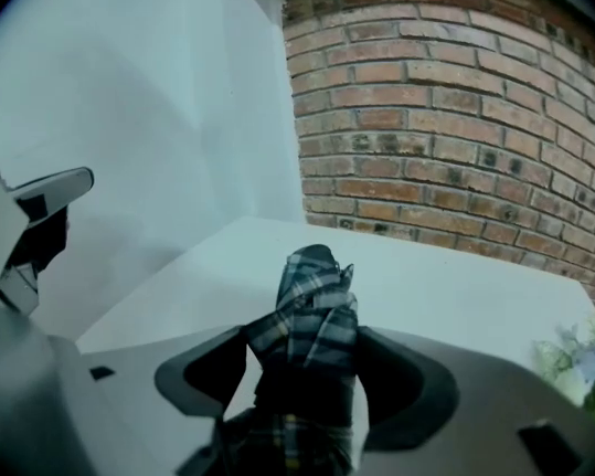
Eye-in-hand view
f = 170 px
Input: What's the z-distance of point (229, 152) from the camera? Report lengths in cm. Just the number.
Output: 35.8
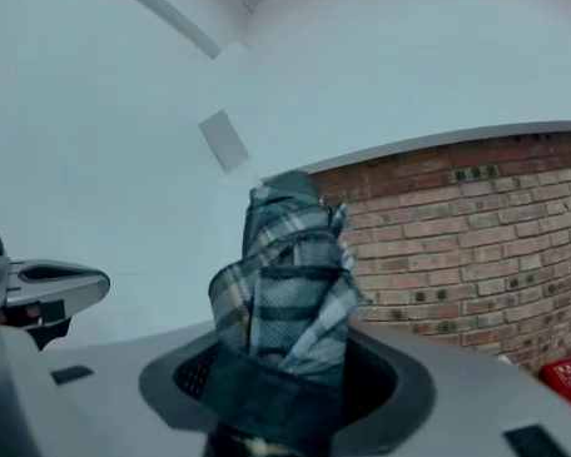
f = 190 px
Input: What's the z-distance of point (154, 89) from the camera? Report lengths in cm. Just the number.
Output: 51.5
